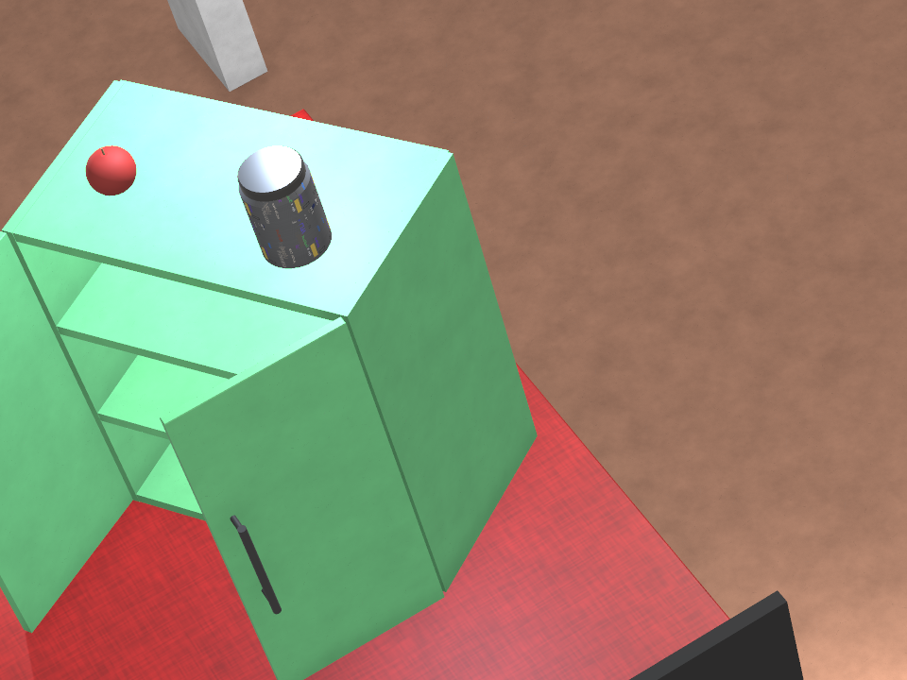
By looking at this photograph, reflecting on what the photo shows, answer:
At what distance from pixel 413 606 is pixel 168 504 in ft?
1.33

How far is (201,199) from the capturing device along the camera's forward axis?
342.6 cm

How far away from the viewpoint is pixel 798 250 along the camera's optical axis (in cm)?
473.1

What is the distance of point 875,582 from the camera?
13.968ft

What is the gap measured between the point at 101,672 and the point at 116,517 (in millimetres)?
247

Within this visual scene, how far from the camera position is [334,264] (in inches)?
130.15

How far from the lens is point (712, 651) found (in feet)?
10.68

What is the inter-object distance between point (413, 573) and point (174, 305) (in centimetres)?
44.9

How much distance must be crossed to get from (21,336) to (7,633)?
44.0cm

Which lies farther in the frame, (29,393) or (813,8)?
(813,8)

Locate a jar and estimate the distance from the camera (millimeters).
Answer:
(283, 207), 3235 millimeters

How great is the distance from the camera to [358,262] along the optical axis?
10.829ft

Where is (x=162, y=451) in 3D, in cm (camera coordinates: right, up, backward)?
(-39.5, -15.2, -386.9)

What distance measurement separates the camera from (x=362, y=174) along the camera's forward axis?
339.6cm

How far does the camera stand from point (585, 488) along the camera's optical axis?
145.57 inches

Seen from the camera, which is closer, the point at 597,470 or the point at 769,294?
the point at 597,470

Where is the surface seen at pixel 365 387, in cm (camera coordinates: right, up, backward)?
(-10.3, -5.5, -332.0)
